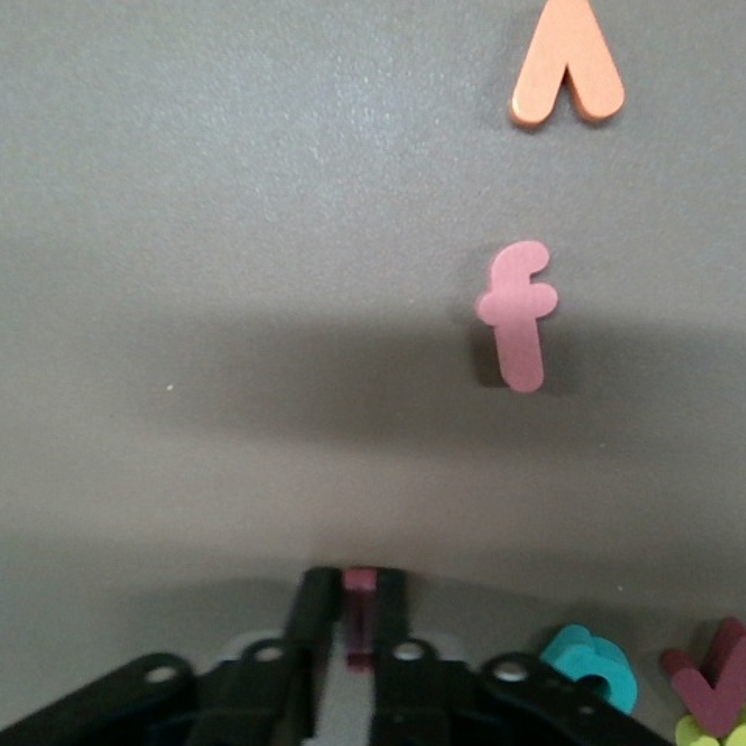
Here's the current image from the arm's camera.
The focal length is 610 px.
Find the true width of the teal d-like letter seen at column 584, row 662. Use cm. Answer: 1.1
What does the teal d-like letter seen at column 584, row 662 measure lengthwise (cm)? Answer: 2.4
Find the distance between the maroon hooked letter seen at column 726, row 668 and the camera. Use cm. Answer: 14.9
